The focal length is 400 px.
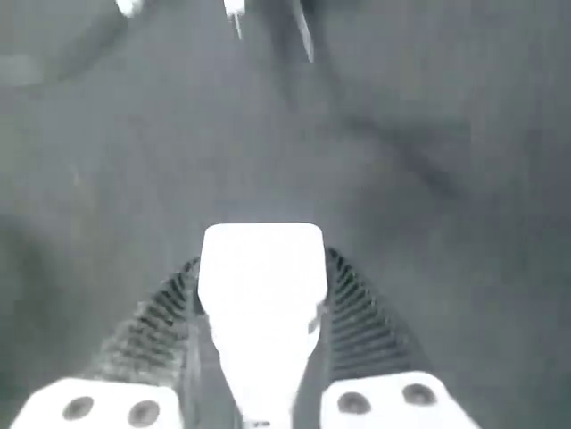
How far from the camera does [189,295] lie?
0.106 metres

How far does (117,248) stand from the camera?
20.7cm

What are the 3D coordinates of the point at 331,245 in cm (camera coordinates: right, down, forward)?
(2.5, 1.7, 19.8)

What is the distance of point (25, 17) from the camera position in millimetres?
199

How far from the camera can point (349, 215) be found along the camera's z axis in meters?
0.196

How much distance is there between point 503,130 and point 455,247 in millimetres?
58

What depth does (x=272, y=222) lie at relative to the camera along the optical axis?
200 millimetres

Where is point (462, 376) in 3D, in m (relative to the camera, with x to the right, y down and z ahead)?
(0.089, 0.081, 0.200)

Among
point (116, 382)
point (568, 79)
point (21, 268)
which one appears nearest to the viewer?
point (116, 382)

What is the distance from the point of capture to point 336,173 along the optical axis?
19.5 centimetres

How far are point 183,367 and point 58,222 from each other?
6.17 inches

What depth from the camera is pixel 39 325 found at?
21.4 centimetres

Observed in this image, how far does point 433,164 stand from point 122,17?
0.537 feet

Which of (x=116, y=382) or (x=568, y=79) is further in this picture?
(x=568, y=79)

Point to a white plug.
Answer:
(260, 313)

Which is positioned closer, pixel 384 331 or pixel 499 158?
pixel 384 331

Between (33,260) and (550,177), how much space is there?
0.841ft

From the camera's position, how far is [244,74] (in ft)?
0.636
